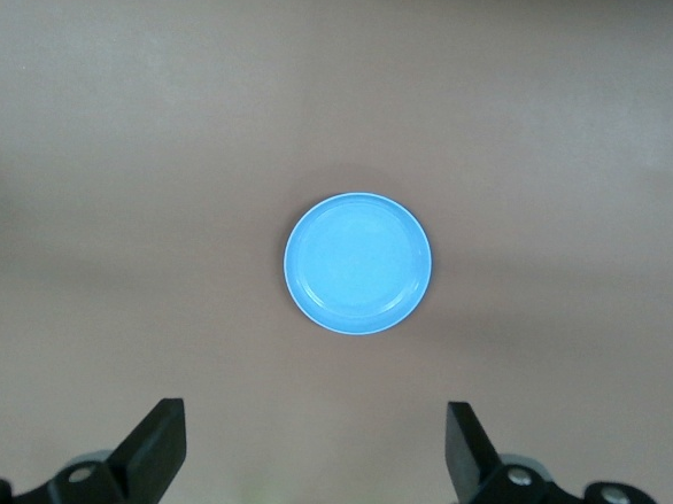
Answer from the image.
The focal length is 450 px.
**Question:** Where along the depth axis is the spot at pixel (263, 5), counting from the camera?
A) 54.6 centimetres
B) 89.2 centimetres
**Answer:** A) 54.6 centimetres

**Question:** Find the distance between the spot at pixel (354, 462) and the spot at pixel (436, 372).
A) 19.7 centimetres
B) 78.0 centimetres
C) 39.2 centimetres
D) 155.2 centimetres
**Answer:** A) 19.7 centimetres

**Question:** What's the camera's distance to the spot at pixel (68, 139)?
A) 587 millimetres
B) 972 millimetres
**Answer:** A) 587 millimetres

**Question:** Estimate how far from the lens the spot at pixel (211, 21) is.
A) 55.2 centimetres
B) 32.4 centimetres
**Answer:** A) 55.2 centimetres

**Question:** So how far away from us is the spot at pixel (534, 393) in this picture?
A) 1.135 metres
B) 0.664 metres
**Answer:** B) 0.664 metres

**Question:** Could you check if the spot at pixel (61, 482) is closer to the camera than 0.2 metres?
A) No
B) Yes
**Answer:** B) Yes

